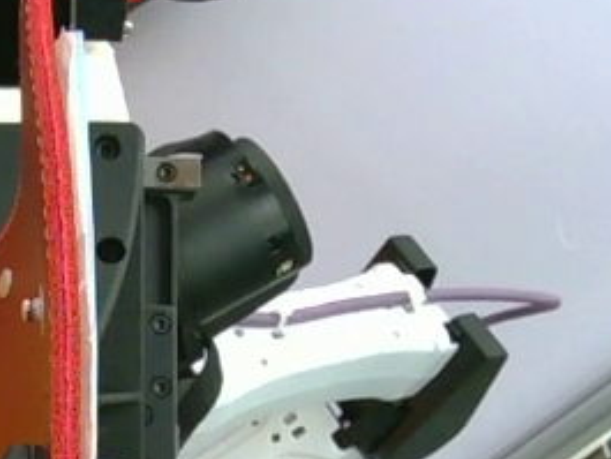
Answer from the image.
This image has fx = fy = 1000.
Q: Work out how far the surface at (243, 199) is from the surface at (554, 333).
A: around 588 mm
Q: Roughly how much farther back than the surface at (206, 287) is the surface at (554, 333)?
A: around 539 mm
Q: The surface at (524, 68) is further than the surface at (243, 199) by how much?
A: around 470 mm
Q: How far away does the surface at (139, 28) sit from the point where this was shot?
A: around 831 mm
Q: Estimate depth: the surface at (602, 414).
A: around 909 mm
